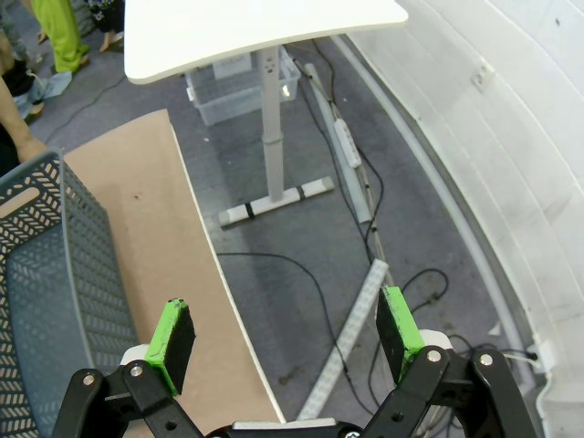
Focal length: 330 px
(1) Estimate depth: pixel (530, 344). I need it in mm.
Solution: 1049 millimeters
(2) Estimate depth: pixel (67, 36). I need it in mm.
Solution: 1477 millimeters
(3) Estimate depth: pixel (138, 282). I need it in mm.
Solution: 360 millimeters
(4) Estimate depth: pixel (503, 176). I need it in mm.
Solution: 1046 millimeters
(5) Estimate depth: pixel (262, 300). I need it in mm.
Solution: 1244 millimeters
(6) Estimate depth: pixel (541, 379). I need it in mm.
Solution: 1006 millimeters
